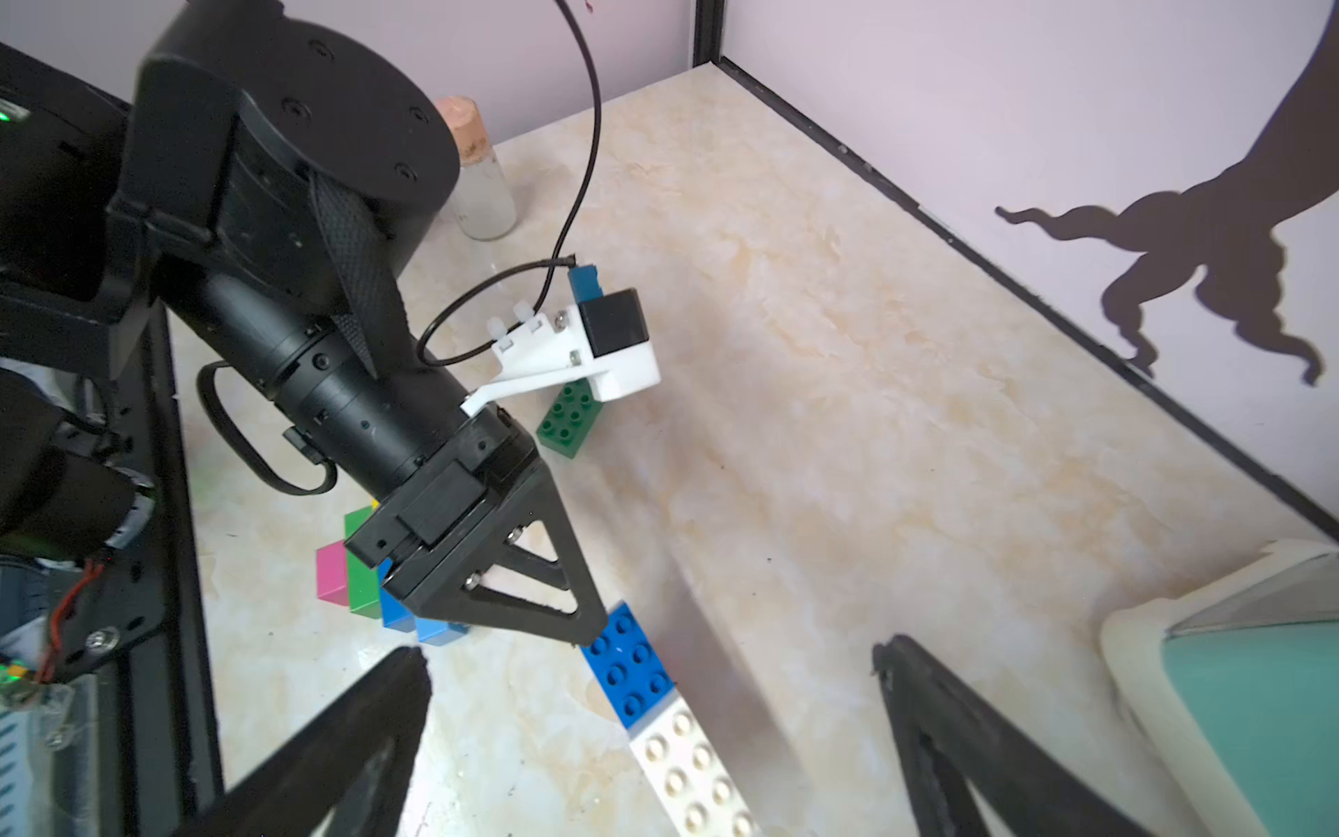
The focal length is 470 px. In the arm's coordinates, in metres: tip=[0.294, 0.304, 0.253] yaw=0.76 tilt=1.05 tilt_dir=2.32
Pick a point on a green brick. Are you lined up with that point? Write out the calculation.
Green brick: pixel (571, 417)
Going straight down, the gripper lands at: (652, 714)
Offset right in the picture: about -0.067 m
Offset up in the picture: about 0.192 m
Picture right, in the arm's axes = (cos(yaw), sin(yaw)) = (cos(0.76), sin(0.76)) = (0.725, 0.689)
Picture up, in the arm's axes = (-sin(yaw), cos(yaw)) = (-0.689, 0.725)
Move = offset right * picture right + offset up * picture up = -0.067 * (0.725, 0.689) + 0.192 * (-0.689, 0.725) = (-0.181, 0.093) m
New position = tip + move = (0.294, 0.304) + (-0.181, 0.093) = (0.113, 0.397) m
Distance to move = sqrt((-0.181)^2 + 0.093^2) = 0.203 m
Lined up (within 0.02 m)? 0.203 >= 0.02, so no
